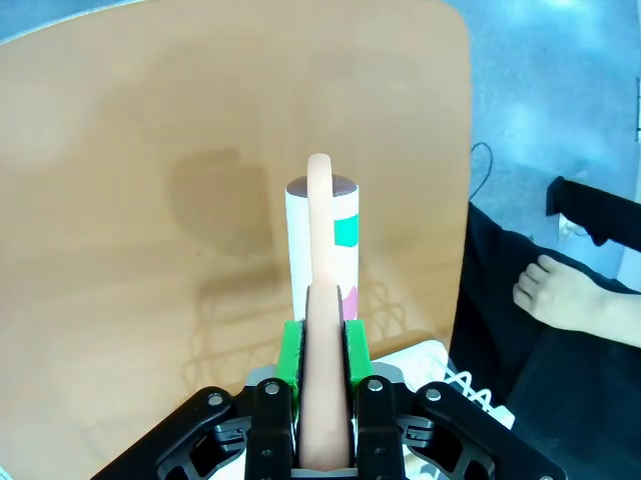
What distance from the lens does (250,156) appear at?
253mm

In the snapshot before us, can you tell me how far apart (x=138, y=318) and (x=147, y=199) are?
0.098 metres

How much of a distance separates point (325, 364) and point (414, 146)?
0.232m

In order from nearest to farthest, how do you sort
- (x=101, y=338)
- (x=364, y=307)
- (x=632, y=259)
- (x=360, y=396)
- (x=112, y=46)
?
(x=360, y=396) < (x=112, y=46) < (x=101, y=338) < (x=364, y=307) < (x=632, y=259)

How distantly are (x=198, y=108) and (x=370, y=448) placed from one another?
22.9 centimetres

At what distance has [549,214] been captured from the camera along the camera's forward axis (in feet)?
5.340

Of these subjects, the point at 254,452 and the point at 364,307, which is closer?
the point at 254,452

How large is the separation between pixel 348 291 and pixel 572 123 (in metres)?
1.942

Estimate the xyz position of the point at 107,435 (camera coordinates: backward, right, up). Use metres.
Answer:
(-0.289, -0.216, -0.194)

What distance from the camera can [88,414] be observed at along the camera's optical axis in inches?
10.77

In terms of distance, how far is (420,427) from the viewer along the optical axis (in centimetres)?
9.3

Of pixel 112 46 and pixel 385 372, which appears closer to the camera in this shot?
pixel 385 372

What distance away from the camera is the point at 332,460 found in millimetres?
86

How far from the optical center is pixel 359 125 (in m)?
0.273

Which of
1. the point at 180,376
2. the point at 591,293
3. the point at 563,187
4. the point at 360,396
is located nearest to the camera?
the point at 360,396

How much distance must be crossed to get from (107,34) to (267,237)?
195 mm

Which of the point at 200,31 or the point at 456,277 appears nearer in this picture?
the point at 200,31

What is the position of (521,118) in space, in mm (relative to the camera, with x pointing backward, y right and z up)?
(-1349, 876, 554)

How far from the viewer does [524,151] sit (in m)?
1.415

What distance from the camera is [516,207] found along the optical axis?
1512 millimetres

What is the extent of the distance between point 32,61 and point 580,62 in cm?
214.9

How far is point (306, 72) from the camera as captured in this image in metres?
0.244

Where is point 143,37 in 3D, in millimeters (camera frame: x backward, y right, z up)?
(-195, -118, 140)
